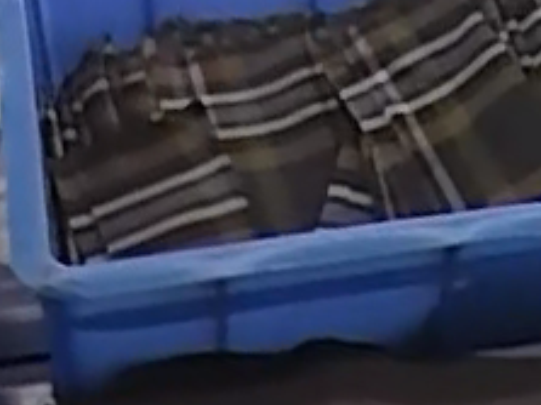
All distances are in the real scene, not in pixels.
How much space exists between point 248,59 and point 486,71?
13.2cm

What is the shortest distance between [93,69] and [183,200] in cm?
9.7

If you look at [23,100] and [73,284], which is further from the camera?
[23,100]

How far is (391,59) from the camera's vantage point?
0.776 meters

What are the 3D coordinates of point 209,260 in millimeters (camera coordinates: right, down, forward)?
(-28, 27, 657)

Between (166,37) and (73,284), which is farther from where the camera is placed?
(166,37)

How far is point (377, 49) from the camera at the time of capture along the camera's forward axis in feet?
2.583

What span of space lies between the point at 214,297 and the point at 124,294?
42 mm

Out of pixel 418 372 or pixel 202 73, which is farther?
pixel 202 73

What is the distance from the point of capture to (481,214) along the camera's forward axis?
662mm

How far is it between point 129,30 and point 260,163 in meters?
0.120

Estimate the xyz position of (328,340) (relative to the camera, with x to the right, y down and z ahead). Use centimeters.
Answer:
(2.8, 6.6, 67.8)

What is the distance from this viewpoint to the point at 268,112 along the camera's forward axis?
79.4 cm

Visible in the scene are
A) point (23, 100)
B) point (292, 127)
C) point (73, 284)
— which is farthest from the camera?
point (292, 127)

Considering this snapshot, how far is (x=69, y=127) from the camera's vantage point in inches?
29.99

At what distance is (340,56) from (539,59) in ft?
0.363

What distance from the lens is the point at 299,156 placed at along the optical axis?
2.555 ft

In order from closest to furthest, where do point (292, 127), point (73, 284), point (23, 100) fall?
point (73, 284)
point (23, 100)
point (292, 127)

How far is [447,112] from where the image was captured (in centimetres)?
74.7

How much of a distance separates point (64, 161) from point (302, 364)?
180 mm

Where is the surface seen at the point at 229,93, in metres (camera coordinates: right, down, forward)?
(-0.023, -0.061, 0.796)

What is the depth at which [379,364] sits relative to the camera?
663 millimetres

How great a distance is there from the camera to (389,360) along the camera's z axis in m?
0.666
